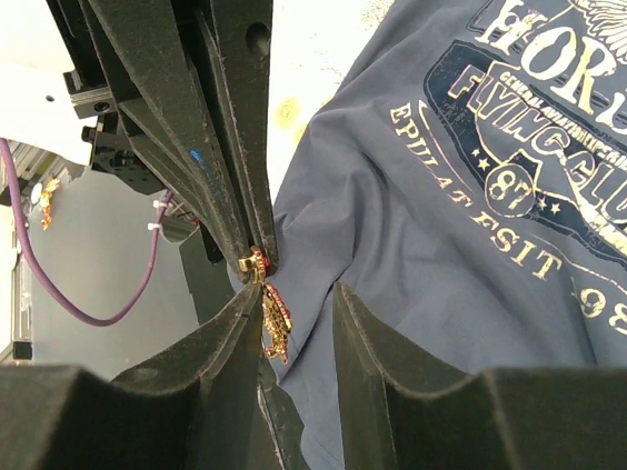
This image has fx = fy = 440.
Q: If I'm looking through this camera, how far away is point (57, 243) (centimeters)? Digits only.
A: 70.8
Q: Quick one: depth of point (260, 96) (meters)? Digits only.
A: 0.137
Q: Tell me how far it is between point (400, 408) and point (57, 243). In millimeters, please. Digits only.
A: 791
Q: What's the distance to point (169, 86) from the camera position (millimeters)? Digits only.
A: 124
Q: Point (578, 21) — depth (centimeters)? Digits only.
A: 28.8
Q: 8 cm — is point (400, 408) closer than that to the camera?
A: yes
